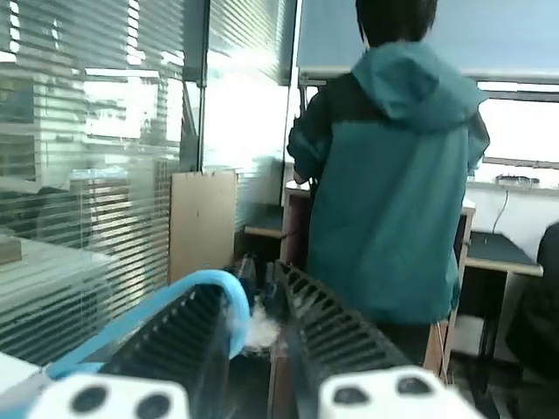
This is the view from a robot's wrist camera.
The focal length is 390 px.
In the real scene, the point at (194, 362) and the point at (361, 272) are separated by 836 mm, point to point.
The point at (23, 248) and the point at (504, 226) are 2207 mm apart.
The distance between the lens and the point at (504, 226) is 2179 mm.
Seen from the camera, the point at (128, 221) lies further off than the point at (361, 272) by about 242 mm.
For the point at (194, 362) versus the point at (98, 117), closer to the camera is the point at (194, 362).
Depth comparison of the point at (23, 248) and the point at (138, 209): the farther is the point at (138, 209).
